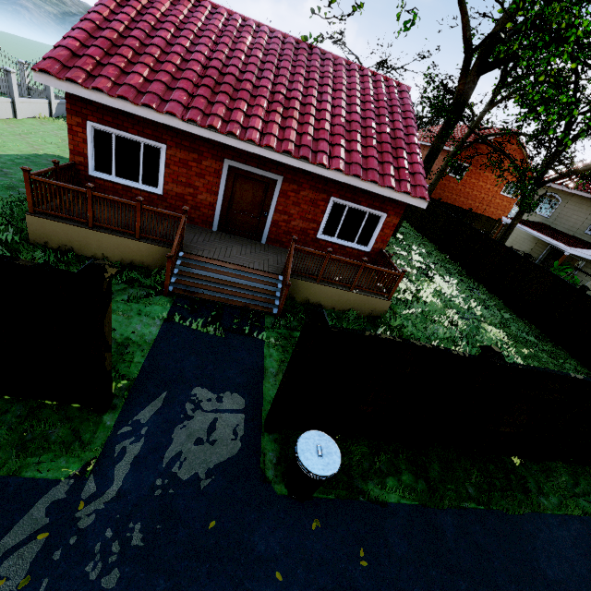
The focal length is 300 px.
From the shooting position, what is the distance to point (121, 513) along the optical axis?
3693 millimetres

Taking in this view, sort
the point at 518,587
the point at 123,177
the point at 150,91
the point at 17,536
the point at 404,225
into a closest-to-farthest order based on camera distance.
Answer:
the point at 17,536
the point at 518,587
the point at 150,91
the point at 123,177
the point at 404,225

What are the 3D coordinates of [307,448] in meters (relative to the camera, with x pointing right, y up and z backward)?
(0.18, -2.18, -4.22)

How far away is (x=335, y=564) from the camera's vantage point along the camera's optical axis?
3928mm

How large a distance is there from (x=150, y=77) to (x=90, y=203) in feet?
12.3

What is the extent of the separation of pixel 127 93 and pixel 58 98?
20.6 m

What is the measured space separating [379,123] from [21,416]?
11.8 meters

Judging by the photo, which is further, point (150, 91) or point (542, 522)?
point (150, 91)

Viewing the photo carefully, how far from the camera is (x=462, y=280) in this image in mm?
16141

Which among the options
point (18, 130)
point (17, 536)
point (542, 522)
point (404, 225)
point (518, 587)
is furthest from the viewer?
point (404, 225)

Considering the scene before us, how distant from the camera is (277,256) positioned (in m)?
9.48

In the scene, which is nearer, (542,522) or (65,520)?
(65,520)

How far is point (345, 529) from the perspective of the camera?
4312 millimetres

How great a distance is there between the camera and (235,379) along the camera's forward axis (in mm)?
5840

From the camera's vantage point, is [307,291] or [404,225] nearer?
[307,291]

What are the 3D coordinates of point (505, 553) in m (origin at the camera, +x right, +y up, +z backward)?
(3.36, -4.12, -4.72)

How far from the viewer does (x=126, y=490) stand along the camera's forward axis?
12.8ft

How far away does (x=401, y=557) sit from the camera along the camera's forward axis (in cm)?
423

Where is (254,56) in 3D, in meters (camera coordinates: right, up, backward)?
(-1.32, 7.66, -9.48)

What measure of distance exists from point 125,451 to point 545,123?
23.6 m

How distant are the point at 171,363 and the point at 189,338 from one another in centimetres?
79

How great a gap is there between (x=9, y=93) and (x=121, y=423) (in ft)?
68.3

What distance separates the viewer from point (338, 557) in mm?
4004
